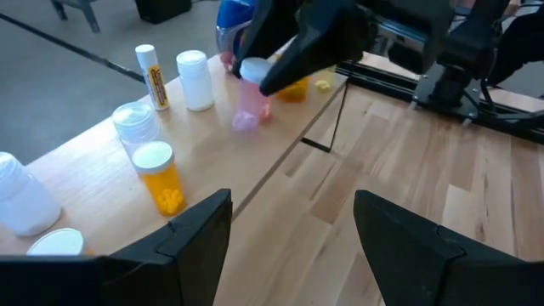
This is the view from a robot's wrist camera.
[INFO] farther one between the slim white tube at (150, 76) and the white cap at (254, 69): slim white tube
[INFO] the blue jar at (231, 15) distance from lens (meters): 0.331
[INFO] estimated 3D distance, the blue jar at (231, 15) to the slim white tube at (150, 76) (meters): 0.123
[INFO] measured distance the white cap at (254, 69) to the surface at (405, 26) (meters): 0.105
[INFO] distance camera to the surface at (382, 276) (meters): 0.085
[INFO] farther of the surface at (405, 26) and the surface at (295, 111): surface at (295, 111)
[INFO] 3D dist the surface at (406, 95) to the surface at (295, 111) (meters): 0.394
